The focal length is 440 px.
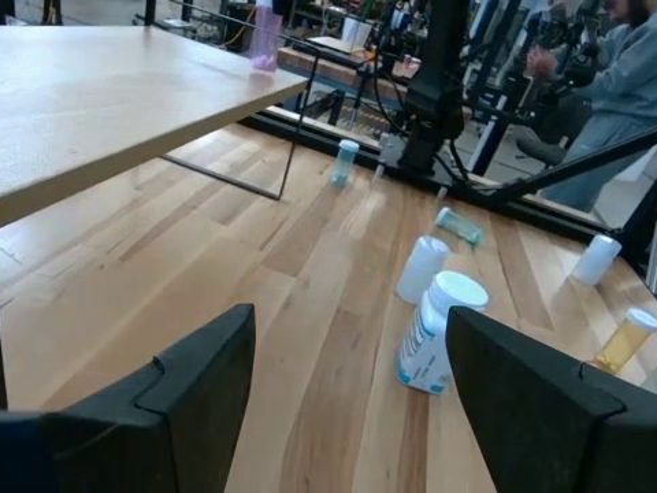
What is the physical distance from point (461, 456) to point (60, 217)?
1.257 ft

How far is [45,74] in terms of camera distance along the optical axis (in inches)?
10.13

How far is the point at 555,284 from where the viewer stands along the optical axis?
559 mm

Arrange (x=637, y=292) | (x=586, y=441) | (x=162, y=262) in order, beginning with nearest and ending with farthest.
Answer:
(x=586, y=441) < (x=162, y=262) < (x=637, y=292)

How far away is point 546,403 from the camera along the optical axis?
6.9 cm

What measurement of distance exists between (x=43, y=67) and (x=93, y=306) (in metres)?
0.160

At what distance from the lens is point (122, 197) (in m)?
0.450

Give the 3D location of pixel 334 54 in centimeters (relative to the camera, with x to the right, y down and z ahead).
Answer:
(2.4, -77.5, 179.1)

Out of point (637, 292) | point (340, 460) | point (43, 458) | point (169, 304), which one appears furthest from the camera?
point (637, 292)

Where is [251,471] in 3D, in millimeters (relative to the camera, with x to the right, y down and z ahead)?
(-43, 126, 245)

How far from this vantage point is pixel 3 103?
0.680 ft

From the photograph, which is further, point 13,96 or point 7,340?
point 7,340

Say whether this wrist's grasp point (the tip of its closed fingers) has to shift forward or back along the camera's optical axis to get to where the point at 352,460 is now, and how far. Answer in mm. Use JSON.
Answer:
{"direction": "forward", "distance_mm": 159}

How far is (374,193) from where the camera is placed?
2.134ft

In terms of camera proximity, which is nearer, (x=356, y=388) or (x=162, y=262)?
(x=356, y=388)

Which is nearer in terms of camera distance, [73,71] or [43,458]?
[43,458]

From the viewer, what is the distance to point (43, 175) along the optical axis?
0.529 ft

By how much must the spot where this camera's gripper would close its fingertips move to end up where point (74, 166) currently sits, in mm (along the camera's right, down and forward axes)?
(-110, -52, 65)

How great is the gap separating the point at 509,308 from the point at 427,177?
30.5cm

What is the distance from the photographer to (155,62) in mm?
346

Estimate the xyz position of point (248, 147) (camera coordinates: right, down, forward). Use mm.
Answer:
(-122, -150, 670)

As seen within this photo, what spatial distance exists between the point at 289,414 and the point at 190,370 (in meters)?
0.231

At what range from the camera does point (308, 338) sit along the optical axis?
0.349m

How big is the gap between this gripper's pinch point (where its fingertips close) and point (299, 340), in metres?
0.243

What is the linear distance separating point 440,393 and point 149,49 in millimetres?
370

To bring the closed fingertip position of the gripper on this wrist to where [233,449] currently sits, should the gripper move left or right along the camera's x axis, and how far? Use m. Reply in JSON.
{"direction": "left", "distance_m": 0.027}

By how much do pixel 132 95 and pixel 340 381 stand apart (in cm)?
23.5
